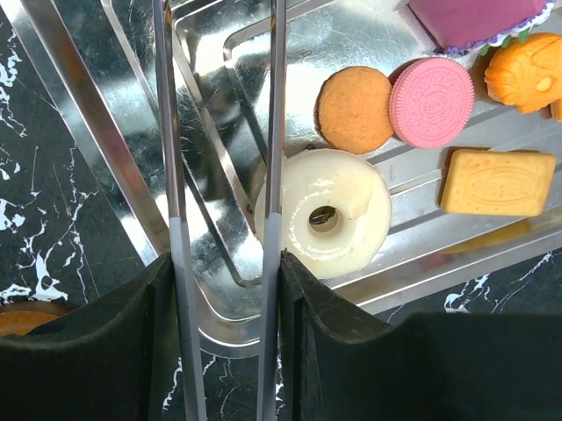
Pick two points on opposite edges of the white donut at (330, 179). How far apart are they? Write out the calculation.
True size ≈ 6.5 cm
Opposite edges: (335, 276), (336, 150)
Size in pixels = √((336 − 335)² + (276 − 150)²) = 126 px
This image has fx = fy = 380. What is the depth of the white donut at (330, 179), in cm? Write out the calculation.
Depth = focal length × true size ÷ size in pixels = 380 × 6.5 ÷ 126 = 19.6 cm
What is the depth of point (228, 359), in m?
0.252
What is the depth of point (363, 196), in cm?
18.1
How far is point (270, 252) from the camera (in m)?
0.127
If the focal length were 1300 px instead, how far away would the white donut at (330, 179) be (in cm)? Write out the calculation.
Depth = focal length × true size ÷ size in pixels = 1300 × 6.5 ÷ 126 = 67.1 cm
